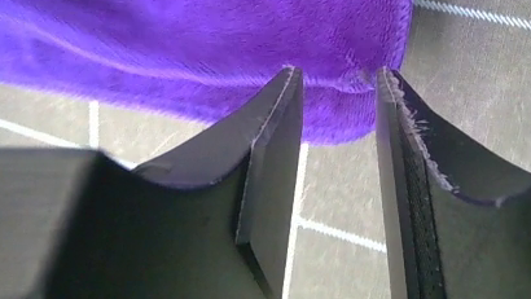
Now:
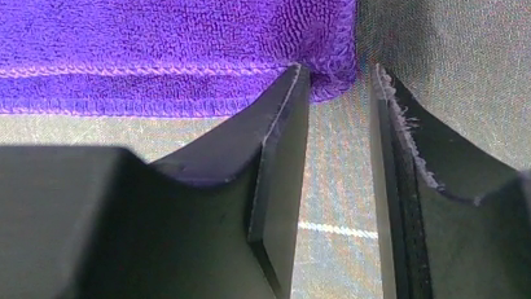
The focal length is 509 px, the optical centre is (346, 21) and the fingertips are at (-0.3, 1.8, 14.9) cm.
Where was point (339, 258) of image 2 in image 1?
[360, 265]
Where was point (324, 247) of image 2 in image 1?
[349, 255]
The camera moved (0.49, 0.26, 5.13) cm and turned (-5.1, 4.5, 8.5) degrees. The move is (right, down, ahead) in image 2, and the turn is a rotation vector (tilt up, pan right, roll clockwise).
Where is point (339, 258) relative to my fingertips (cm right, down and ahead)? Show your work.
In image 1: (360, 265)
Lens distortion: small
Corrected for the turn = (360, 265) rotated by (5.1, -4.5, -8.5) degrees = (352, 210)
Parallax in y = 210 − 258 = -48 px
Pixels from centre = 210 − 21 = 189 px
Depth = (focal length × move down − pixels from centre × move ahead) / parallax = (509 × 0.26 − 189 × 5.13) / (-48) = (132.34 − 969.57) / (-48) = -837.23 / (-48) = 17.4 cm
Right of the camera = (x − centre x) × depth / focal length = (339 − 346) × 17.4 / 509 = -0.2 cm
Down from the camera = (y − centre y) × depth / focal length = (258 − 21) × 17.4 / 509 = 8.1 cm
Offset = (right, down, depth) − fingertips = (-0.2, 8.1, 17.4) − (-0.3, 1.8, 14.9) = (0.1, 6.3, 2.5) cm
Would closing now pinch that exact spot? no
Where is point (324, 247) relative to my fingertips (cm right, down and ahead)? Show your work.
In image 1: (349, 255)
Lens distortion: small
Corrected for the turn = (349, 255) rotated by (5.1, -4.5, -8.5) degrees = (340, 202)
Parallax in y = 202 − 247 = -45 px
Pixels from centre = 202 − 21 = 181 px
Depth = (focal length × move down − pixels from centre × move ahead) / parallax = (509 × 0.26 − 181 × 5.13) / (-45) = (132.34 − 928.53) / (-45) = -796.19 / (-45) = 17.7 cm
Right of the camera = (x − centre x) × depth / focal length = (324 − 346) × 17.7 / 509 = -0.8 cm
Down from the camera = (y − centre y) × depth / focal length = (247 − 21) × 17.7 / 509 = 7.9 cm
Offset = (right, down, depth) − fingertips = (-0.8, 7.9, 17.7) − (-0.3, 1.8, 14.9) = (-0.5, 6.1, 2.8) cm
Would closing now pinch that exact spot? no
